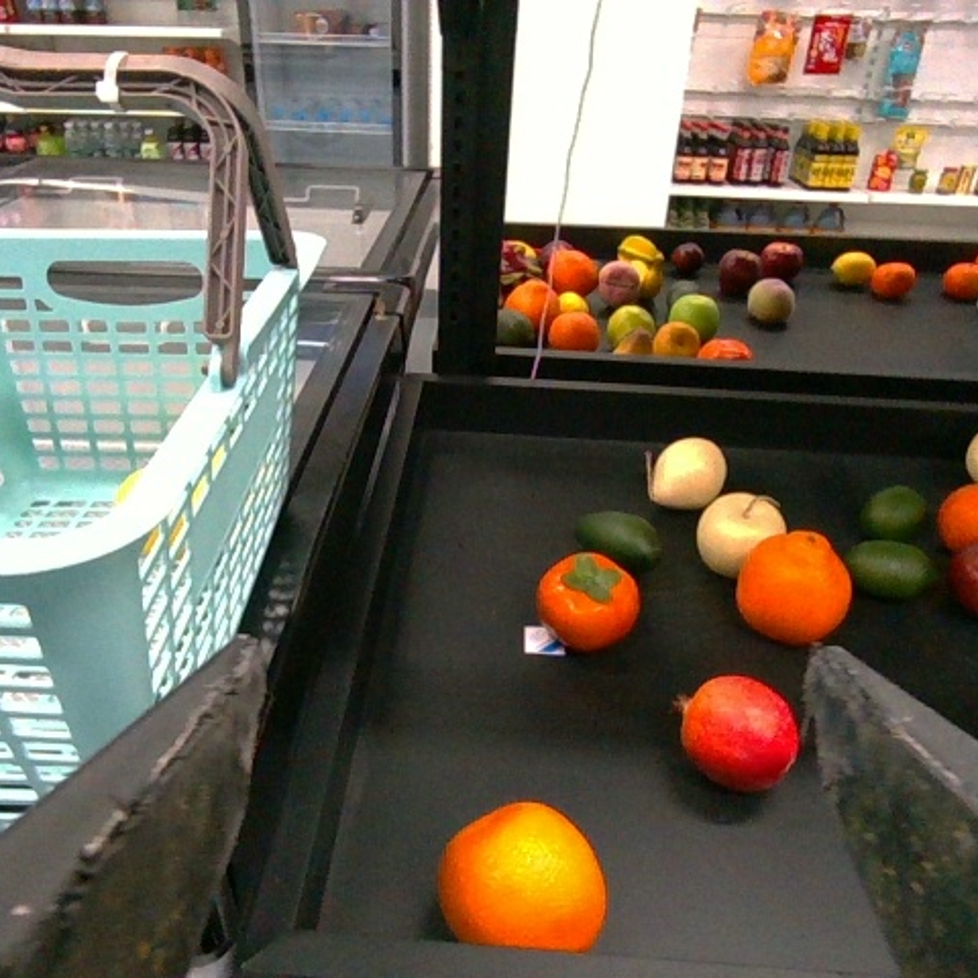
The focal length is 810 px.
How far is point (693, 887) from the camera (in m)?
0.51
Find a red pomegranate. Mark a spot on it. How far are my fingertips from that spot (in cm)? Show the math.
Where the fingertips would meet: at (529, 668), depth ≈ 10.2 cm
Red pomegranate: at (740, 734), depth ≈ 54.8 cm
Ahead = object depth − fingertip depth = 54.8 − 10.2 = 44.6 cm
Right of the fingertips ≈ 18.2 cm
Down from the fingertips ≈ 13.9 cm
Total distance = √(ahead² + right² + down²) = √(44.6² + 18.2² + 13.9²) = 50.1 cm
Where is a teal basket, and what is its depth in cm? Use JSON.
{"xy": [11, 512], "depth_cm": 57.0}
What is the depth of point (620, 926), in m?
0.49
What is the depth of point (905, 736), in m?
0.08
